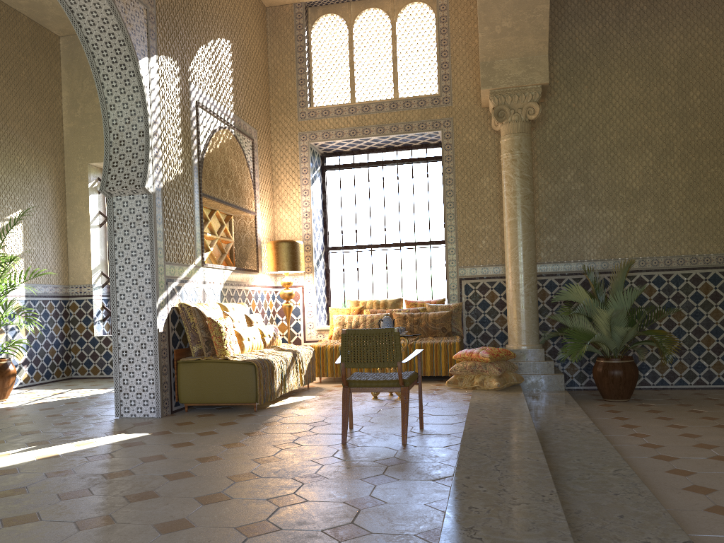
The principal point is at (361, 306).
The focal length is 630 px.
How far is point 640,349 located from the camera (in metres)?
11.4

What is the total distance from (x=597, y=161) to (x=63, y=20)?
11802 mm

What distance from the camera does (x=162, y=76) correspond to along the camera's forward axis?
905 cm

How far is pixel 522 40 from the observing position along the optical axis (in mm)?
11192

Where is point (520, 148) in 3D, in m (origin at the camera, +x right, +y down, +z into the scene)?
(2.92, -2.93, 11.59)

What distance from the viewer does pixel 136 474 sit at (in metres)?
5.64

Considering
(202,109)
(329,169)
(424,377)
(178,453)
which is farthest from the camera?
(329,169)

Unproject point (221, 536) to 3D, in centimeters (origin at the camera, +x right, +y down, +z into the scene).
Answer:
(-89, 147, 399)

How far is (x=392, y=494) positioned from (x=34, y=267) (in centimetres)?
1162

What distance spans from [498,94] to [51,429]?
362 inches

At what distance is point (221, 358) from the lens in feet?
29.2

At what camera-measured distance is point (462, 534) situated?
3.89m

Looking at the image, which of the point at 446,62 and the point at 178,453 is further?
the point at 446,62

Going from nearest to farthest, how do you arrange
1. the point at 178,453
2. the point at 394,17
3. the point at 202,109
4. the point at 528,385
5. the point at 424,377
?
the point at 178,453 → the point at 202,109 → the point at 528,385 → the point at 424,377 → the point at 394,17

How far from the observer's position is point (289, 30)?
44.1 ft

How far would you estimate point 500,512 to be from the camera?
168 inches

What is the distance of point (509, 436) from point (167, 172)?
605 centimetres

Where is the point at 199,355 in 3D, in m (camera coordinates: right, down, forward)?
(-2.39, 0.73, 9.19)

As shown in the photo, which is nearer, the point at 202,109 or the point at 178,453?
the point at 178,453

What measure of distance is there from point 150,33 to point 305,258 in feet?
18.6

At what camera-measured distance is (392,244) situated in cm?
1398

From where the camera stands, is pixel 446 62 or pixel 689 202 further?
pixel 446 62

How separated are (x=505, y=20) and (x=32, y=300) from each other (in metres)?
11.0
